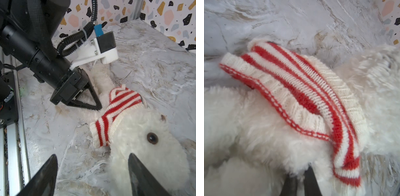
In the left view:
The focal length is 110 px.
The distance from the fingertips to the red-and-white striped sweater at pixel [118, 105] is 5.6 inches.
